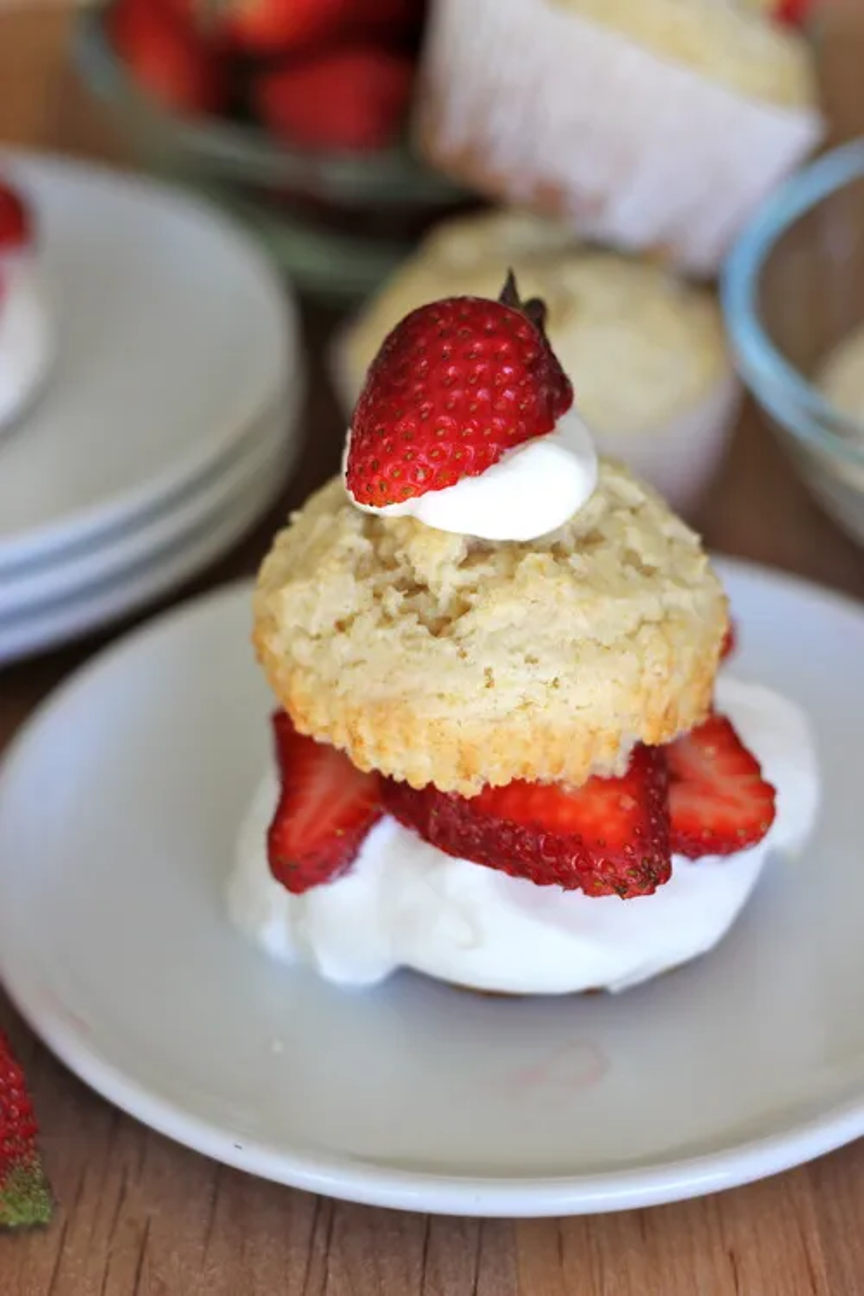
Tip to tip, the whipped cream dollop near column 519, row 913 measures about 8.3 centimeters.
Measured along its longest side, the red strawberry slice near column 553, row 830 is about 4.0 centimeters.
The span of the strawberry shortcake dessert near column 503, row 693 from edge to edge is 7.3 centimeters.
